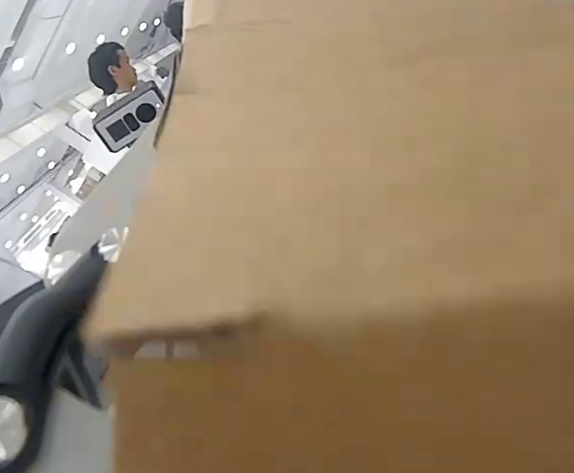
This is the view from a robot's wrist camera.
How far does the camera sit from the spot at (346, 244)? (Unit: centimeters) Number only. 6.0
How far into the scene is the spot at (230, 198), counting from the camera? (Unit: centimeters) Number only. 6.4
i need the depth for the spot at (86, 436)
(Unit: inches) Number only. 2.5
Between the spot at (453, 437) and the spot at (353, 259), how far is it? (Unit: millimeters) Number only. 19
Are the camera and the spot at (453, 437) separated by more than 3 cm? Yes
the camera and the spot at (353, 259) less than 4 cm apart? No
